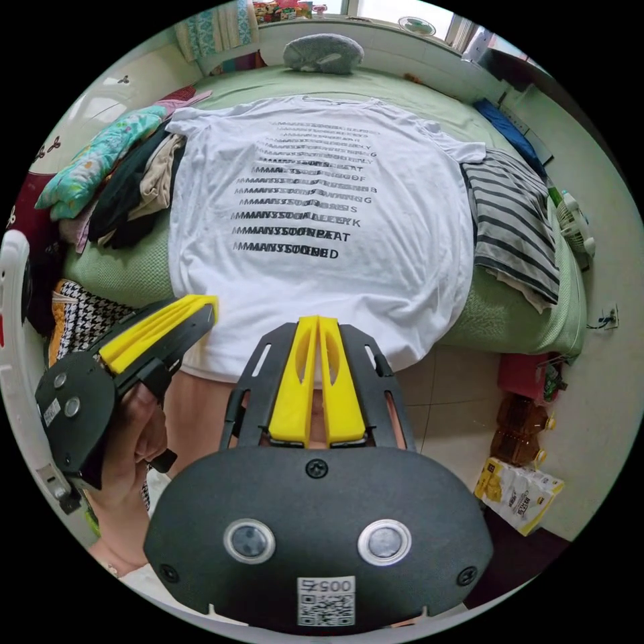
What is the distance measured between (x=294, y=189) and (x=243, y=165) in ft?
0.459

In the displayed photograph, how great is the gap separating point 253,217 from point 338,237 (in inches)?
5.92

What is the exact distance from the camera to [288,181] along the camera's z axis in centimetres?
28.6

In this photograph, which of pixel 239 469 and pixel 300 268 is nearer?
pixel 239 469

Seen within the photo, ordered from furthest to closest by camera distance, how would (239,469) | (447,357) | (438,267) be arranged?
1. (447,357)
2. (438,267)
3. (239,469)

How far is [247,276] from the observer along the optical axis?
0.909 ft

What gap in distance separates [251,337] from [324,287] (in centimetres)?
12.7

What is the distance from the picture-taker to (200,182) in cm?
26.9

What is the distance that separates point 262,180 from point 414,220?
291mm

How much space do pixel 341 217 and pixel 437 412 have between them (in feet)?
3.057

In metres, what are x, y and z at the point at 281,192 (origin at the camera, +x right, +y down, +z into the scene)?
(-0.076, -0.236, 0.281)

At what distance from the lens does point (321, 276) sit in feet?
0.897

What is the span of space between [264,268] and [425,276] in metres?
0.254

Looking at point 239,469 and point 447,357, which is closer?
point 239,469

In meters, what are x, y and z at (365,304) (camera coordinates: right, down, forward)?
(0.060, -0.030, 0.269)

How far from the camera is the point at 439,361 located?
787mm

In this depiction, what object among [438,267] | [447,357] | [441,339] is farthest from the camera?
[447,357]

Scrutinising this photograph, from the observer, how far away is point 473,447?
28.62 inches

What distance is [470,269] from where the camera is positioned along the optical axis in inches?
9.91

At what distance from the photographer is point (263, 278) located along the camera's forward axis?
10.89 inches

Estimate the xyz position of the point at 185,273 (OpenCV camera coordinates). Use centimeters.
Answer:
(-24.7, -9.2, 27.3)

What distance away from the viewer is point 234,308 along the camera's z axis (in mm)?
256

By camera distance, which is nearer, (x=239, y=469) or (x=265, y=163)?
(x=239, y=469)
